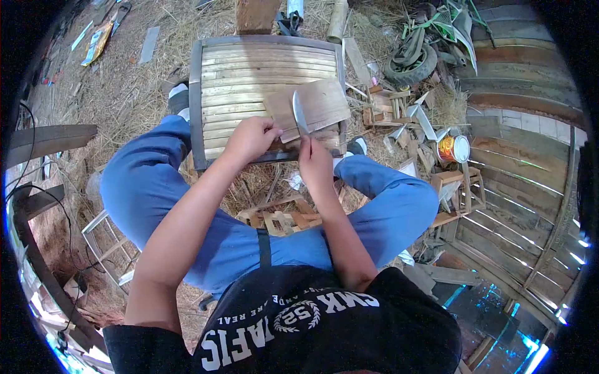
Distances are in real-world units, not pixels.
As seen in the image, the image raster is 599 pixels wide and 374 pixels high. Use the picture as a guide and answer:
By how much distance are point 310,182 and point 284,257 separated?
0.184 meters

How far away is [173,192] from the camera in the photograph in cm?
29.4

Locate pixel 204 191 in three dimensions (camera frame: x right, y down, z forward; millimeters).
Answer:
(-140, 2, 255)

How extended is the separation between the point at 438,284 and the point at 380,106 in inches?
59.95

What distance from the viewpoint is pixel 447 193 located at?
1.118 meters

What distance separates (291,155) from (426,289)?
62.14 inches

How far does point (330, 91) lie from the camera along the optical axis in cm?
41.4

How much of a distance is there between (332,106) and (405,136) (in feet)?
2.743

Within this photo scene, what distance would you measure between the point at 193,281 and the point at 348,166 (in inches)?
26.22

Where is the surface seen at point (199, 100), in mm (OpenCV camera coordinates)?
(-230, -203, 357)

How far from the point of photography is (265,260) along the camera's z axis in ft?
1.330

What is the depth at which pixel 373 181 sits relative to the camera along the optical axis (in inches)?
24.28

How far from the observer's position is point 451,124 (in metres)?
0.881

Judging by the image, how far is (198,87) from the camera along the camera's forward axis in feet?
1.141

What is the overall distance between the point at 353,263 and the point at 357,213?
0.174 m

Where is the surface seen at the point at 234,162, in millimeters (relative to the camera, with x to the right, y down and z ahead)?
(-103, -43, 287)

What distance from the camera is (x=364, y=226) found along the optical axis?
483 mm

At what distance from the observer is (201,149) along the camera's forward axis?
15.17 inches
